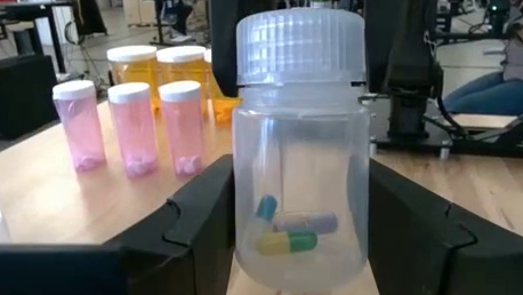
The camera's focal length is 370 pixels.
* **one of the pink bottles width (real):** 1 in
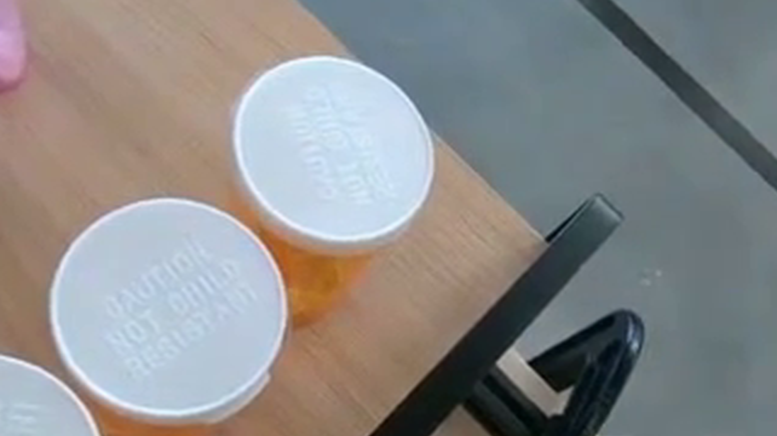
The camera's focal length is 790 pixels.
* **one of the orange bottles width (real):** 2 in
